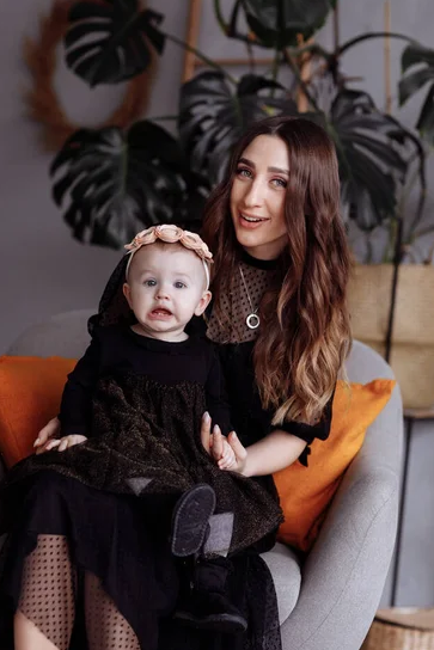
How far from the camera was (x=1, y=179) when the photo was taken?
130 inches

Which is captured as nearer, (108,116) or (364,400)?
(364,400)

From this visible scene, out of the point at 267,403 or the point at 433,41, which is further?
the point at 433,41

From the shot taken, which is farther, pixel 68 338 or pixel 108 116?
pixel 108 116

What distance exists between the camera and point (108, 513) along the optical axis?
1.46 m

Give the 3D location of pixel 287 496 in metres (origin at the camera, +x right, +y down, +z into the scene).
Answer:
(0.15, 0.35, 1.90)

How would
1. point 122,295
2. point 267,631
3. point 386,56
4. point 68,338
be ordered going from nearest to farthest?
point 267,631
point 122,295
point 68,338
point 386,56

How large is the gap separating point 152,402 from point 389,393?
587mm

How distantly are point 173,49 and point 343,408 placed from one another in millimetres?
1656

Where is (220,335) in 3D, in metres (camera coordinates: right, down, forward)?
(0.01, 0.02, 1.92)

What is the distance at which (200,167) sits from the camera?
8.09ft

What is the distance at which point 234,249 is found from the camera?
197cm

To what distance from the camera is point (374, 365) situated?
216 centimetres

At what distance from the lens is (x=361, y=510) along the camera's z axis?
5.55 ft

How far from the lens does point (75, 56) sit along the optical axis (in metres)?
2.62

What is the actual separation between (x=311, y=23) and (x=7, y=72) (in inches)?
54.1

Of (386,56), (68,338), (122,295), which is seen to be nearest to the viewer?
(122,295)

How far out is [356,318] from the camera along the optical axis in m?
2.53

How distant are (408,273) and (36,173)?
4.77ft

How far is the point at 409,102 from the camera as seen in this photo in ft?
9.39

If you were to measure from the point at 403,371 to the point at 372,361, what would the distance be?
1.42 ft

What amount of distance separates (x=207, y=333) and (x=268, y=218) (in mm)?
273

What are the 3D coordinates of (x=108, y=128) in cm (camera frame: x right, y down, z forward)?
(-31, -56, 261)
